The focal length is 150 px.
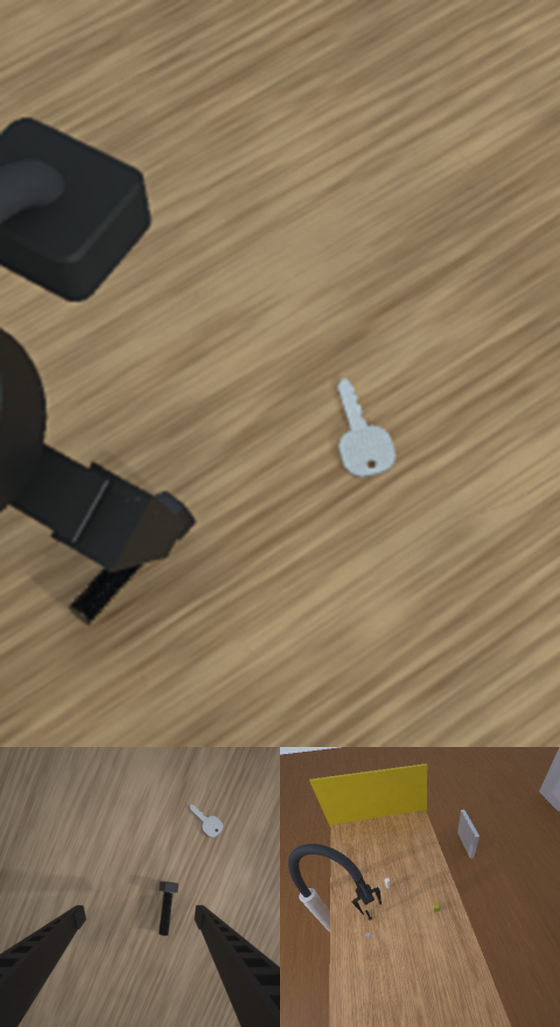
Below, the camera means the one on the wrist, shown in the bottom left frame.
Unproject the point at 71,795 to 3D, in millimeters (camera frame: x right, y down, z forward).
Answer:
(-77, -104, 181)

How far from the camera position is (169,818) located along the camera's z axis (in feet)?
0.582

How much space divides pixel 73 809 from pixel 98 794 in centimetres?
3.4

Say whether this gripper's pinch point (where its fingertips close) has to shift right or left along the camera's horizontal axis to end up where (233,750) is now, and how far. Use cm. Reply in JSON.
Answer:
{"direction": "right", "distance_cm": 10.9}

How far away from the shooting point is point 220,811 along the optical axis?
0.572 ft

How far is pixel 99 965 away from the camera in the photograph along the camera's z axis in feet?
0.619

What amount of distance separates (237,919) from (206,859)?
3.22 inches

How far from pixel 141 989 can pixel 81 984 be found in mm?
72

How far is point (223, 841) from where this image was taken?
6.92 inches

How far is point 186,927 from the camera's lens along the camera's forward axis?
182 millimetres

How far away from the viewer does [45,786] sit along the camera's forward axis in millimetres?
182

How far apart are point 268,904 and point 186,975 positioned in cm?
13.3

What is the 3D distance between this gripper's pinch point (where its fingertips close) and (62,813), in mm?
146

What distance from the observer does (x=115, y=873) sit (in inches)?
7.20

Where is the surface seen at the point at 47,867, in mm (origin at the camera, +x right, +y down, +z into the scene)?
(-106, -23, 186)

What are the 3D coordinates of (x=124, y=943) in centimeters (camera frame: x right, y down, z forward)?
(-1.9, 6.8, 18.6)

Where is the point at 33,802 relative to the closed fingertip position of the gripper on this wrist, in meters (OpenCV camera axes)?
(-0.119, -0.117, 0.050)

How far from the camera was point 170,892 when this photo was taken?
166 mm

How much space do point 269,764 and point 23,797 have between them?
0.287 metres

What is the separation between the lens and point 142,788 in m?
0.177

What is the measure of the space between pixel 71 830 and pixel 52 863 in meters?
0.044
